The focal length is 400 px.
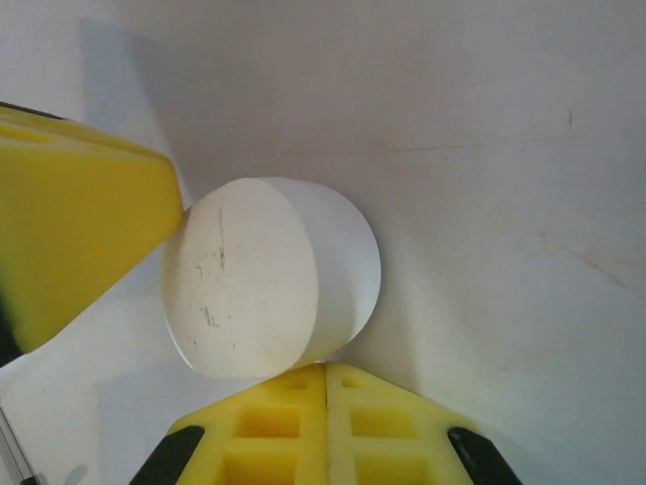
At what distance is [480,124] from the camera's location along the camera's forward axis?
0.226 ft

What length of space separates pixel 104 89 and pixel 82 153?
5.58 inches

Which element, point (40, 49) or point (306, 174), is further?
point (40, 49)

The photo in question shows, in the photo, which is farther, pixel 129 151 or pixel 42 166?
pixel 129 151

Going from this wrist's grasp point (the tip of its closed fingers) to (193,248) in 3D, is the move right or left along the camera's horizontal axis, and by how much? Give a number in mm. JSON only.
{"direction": "left", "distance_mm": 30}

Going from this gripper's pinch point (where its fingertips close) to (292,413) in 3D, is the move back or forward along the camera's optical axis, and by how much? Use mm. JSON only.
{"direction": "back", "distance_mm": 23}

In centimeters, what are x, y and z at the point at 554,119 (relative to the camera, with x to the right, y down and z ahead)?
(3.6, -1.9, 6.1)

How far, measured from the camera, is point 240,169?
4.59 inches

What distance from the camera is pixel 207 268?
0.09 meters

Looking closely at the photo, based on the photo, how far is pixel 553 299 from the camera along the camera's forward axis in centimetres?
6.3

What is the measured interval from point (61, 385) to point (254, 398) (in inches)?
10.96

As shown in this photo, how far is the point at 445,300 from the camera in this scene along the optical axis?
0.249 ft

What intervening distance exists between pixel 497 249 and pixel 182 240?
0.07m

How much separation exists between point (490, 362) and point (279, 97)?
0.260 ft

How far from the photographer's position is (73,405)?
0.853ft

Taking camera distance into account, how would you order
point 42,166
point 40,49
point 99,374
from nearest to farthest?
point 42,166
point 99,374
point 40,49

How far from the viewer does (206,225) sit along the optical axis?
8.4 centimetres

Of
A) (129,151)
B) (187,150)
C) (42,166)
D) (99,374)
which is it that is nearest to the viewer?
(42,166)

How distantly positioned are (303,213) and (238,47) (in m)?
0.07

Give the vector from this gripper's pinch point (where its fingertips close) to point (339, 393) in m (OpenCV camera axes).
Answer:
(0.002, -0.005, -0.019)

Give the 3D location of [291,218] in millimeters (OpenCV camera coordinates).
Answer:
(-5, -4, 72)

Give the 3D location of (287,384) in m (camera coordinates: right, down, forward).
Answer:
(-0.007, 0.028, 0.080)

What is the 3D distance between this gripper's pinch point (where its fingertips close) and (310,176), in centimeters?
5.0

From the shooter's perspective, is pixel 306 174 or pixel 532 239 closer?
pixel 532 239

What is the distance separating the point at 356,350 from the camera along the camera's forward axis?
0.09 meters

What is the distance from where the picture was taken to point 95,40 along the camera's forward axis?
0.19 metres

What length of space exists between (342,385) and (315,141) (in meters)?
0.06
